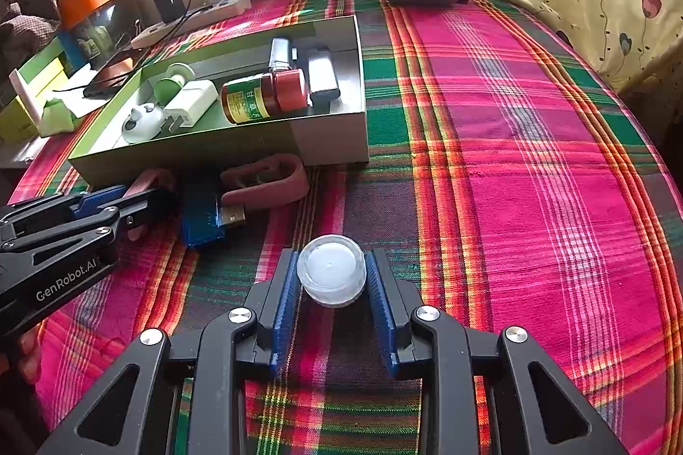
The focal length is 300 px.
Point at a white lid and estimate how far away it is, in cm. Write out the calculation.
Position in the image: (330, 265)
Edge pixels: (325, 235), (337, 306)
Apparent size = √((337 - 325)² + (306 - 235)²) = 72 px
Actual size ≈ 2.8 cm
Depth = focal length · actual size / apparent size = 300 · 2.8 / 72 = 11.7 cm
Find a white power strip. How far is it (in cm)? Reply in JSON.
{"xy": [230, 6], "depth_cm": 41.8}
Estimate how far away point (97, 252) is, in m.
0.092
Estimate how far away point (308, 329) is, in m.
0.113
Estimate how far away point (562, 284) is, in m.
0.100
